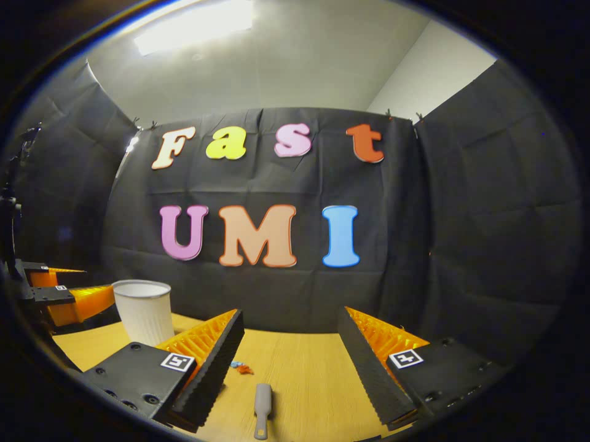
how far away is the spot at pixel x=284, y=154 from the camera in this shot
Give it in centimeters. Round it.

about 89 centimeters

please estimate depth for the spot at pixel x=275, y=380
Give it in centimeters. Round it.

about 35 centimeters

Compute the depth of the spot at pixel x=352, y=380 in camera coordinates. Give it in centimeters. Round it.

about 35 centimeters

Between the spot at pixel x=312, y=99 and the spot at pixel x=235, y=335, which is at greater depth?

the spot at pixel x=312, y=99

Please estimate how far the spot at pixel x=312, y=99 lies from the spot at pixel x=235, y=335. Give it in centimeters. Round it.

about 222 centimeters

Please report the distance between the lens and the spot at pixel x=118, y=301. Give it in centimeters. Round it.

about 37 centimeters

Estimate the distance between the camera and the spot at pixel x=160, y=309. Give it in centimeters. Round it.

about 44 centimeters

